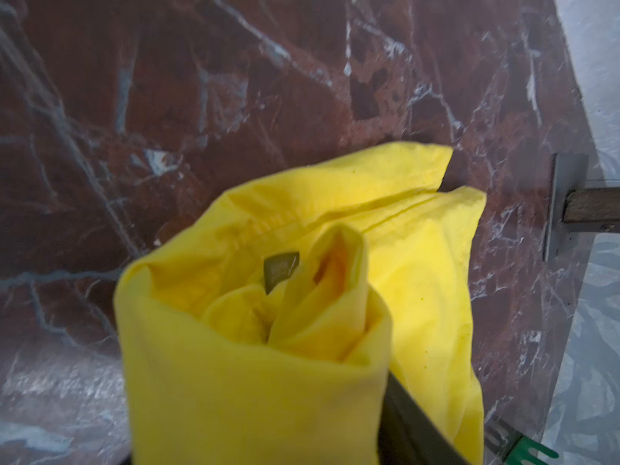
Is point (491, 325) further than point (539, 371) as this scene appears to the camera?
No

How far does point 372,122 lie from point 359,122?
12 mm

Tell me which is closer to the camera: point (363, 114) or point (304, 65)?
point (304, 65)

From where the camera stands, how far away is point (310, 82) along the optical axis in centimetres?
14.6

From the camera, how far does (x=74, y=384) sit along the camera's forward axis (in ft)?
0.326

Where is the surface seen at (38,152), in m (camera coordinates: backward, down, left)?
(-0.086, -0.027, 0.097)

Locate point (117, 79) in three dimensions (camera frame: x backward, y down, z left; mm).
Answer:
(-97, -56, 75)

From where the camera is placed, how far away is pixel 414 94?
19.8cm

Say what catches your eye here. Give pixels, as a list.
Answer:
- small dark label (281, 270)

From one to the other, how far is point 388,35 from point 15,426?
265 mm

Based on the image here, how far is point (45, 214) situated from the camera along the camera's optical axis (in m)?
0.089

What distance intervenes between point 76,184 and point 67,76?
36mm

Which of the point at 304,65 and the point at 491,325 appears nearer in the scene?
the point at 304,65

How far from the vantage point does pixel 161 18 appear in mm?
103

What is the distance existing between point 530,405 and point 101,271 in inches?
24.13

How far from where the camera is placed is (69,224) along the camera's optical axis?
93mm

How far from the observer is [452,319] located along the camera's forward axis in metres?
0.230

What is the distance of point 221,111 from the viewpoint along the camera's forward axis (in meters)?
0.121
